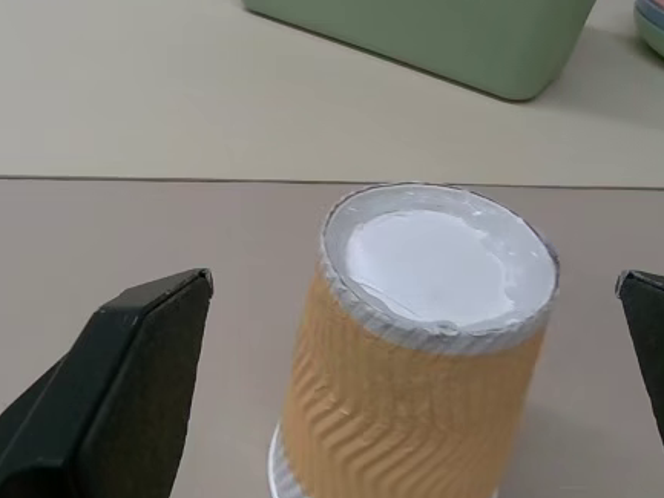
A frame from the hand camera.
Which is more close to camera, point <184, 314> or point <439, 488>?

point <184, 314>

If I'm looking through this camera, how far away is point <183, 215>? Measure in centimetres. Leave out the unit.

26.2

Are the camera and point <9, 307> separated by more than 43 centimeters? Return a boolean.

False

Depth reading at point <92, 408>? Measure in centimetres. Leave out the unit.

6.3

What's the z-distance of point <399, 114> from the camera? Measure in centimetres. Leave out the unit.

35.3

